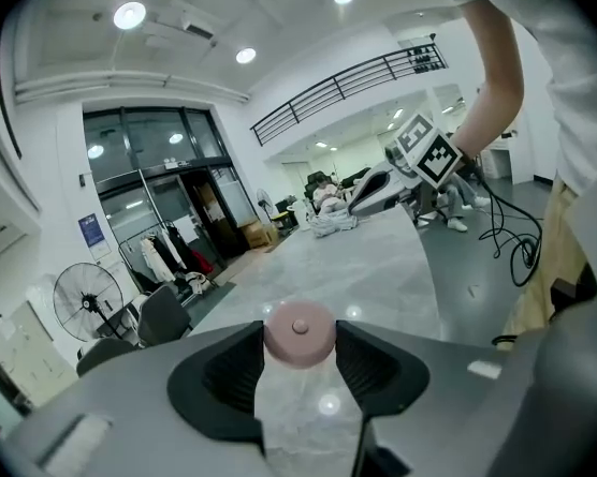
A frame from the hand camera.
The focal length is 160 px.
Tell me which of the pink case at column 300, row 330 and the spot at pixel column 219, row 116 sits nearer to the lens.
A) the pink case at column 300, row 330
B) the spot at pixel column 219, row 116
A
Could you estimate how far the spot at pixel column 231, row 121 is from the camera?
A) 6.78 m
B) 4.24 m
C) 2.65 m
B
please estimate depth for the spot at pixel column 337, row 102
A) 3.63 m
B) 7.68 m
A
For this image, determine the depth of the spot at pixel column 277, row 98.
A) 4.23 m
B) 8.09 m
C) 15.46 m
A
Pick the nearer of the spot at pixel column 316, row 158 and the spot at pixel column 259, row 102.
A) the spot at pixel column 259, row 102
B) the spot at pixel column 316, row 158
A
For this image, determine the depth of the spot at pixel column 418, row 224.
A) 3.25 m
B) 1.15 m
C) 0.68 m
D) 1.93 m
D
